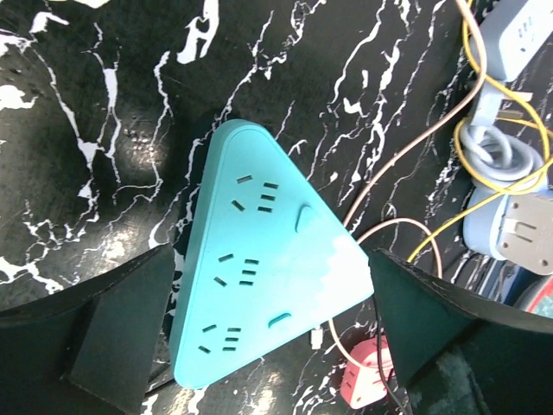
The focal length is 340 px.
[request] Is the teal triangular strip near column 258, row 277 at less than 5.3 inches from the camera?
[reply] nope
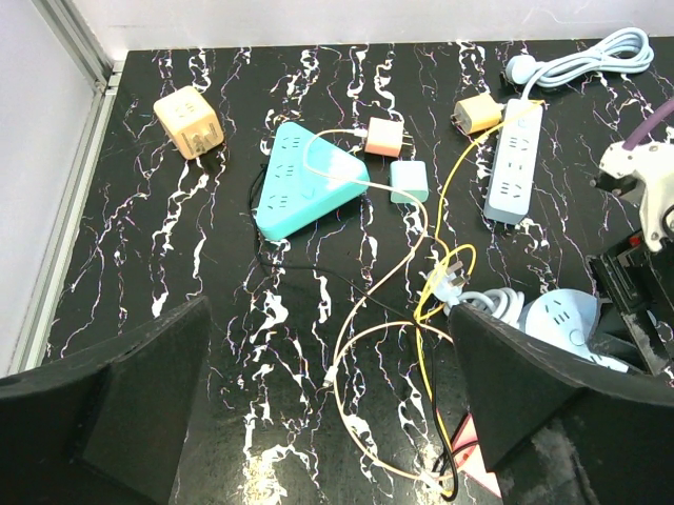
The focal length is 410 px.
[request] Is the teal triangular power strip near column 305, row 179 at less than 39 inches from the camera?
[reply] yep
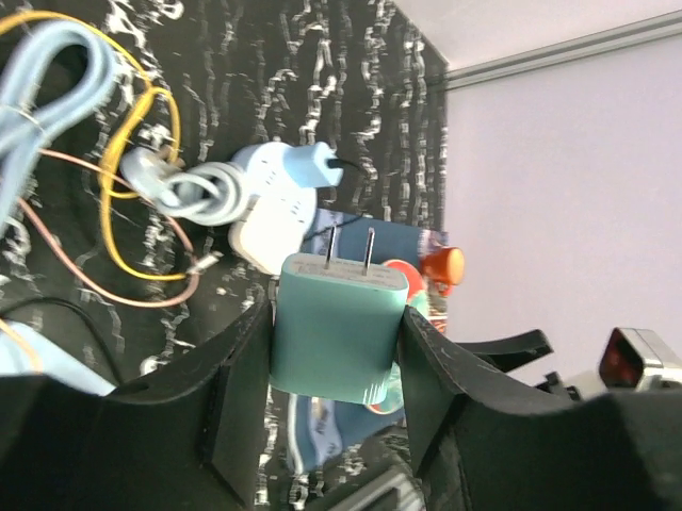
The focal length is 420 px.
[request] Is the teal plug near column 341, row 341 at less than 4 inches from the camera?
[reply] nope
